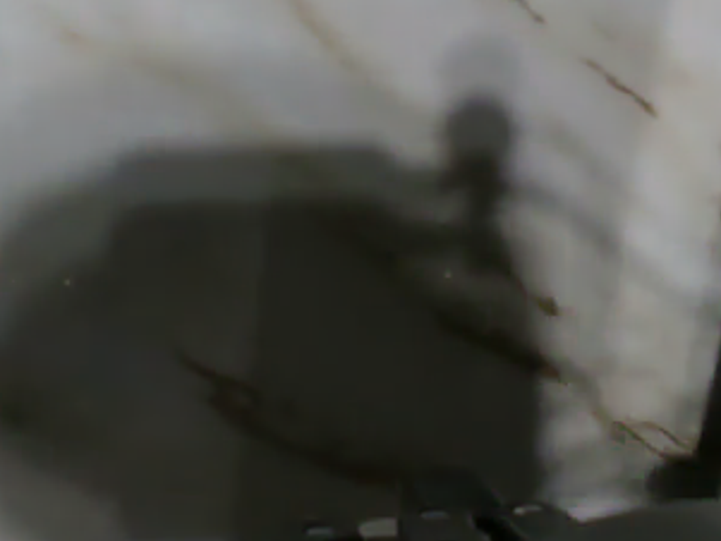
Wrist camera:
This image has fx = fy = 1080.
what is distance of the spot at pixel [631, 15] to the camera
Measure in m. Answer: 0.410 m
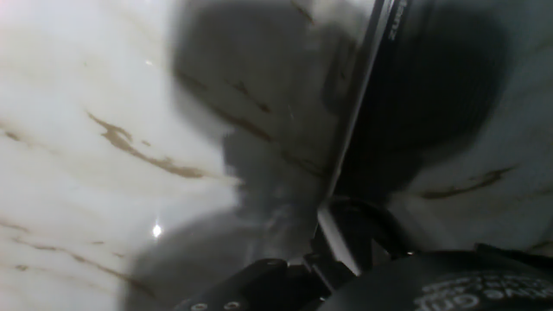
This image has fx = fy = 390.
what is distance of the spot at pixel [462, 135] to the camera
Measure in m. Answer: 0.365 m
